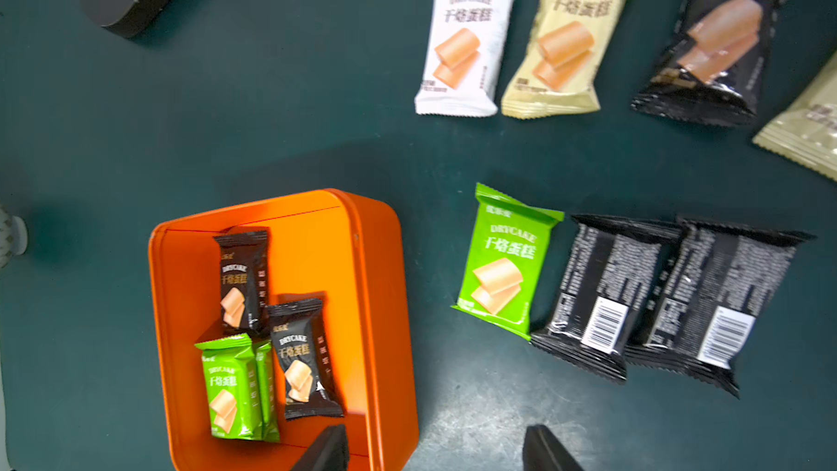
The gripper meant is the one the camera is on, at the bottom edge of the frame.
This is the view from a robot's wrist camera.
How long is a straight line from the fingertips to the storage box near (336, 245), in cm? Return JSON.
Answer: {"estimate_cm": 18.3}
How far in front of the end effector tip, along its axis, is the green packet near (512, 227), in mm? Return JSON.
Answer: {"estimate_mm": 117}
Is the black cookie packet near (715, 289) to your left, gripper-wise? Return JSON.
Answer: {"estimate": false}
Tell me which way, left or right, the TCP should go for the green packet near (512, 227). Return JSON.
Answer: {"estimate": "right"}
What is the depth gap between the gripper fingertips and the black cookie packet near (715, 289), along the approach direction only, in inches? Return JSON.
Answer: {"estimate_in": 2.8}
